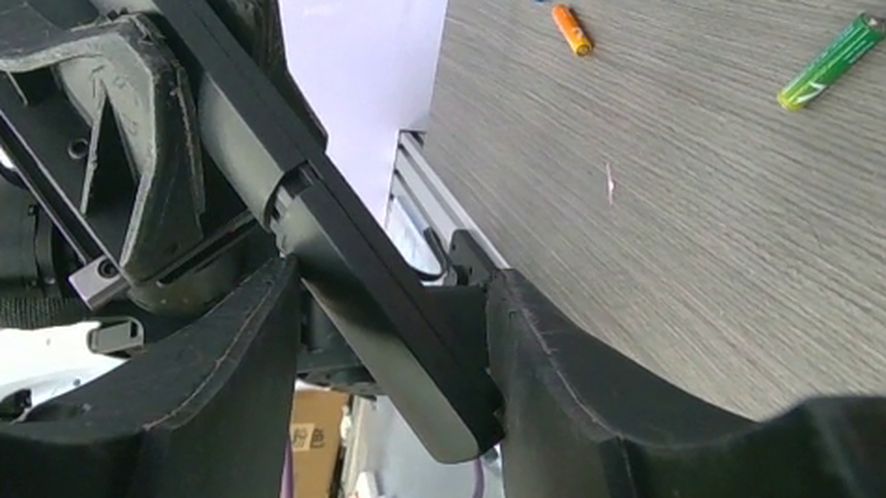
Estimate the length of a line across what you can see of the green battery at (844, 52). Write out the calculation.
True size ≈ 4.2 cm
Edges: (787, 108), (878, 19)
Apparent size = √((878 − 787)² + (108 − 19)²) = 127 px
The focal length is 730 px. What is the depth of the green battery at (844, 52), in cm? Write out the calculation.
Depth = focal length × true size / apparent size = 730 × 4.2 / 127 = 24.1 cm
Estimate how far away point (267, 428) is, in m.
0.10
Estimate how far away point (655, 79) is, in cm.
36.3
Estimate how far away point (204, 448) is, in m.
0.07
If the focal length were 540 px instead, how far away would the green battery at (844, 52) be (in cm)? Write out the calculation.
Depth = focal length × true size / apparent size = 540 × 4.2 / 127 = 17.9 cm
